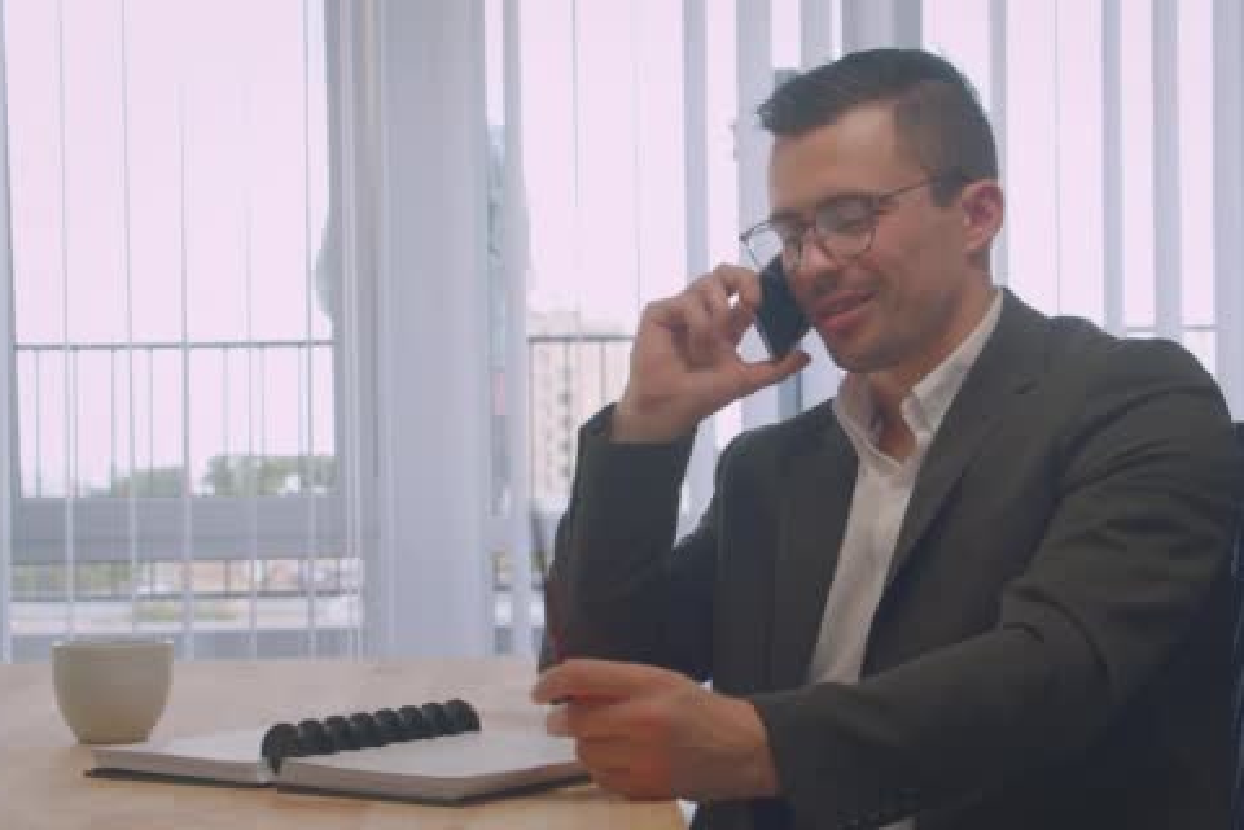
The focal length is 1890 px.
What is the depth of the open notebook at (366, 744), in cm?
137.8
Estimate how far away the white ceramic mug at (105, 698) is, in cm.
155.5
